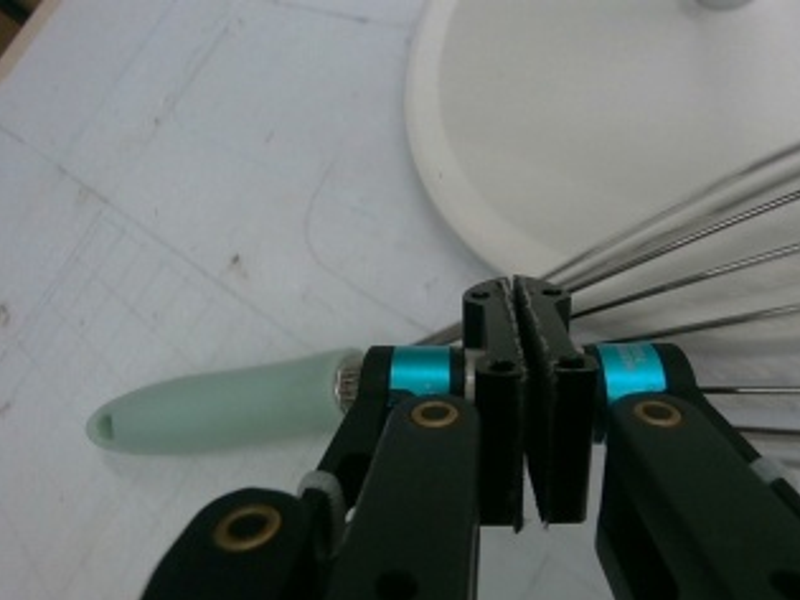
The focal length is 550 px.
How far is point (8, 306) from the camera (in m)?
0.276
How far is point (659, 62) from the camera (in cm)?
15.7
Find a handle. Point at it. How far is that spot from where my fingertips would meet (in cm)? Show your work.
Where the fingertips would meet: at (497, 336), depth ~ 11.2 cm
Handle: at (222, 405), depth ~ 17.5 cm
Ahead = object depth - fingertip depth = 17.5 - 11.2 = 6.3 cm
Right of the fingertips ~ -8.3 cm
Down from the fingertips ~ 2.6 cm
Straight-line distance = sqrt(ahead**2 + right**2 + down**2) = sqrt(6.3**2 + (-8.3)**2 + 2.6**2) = 10.7 cm
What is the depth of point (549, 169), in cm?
15.9
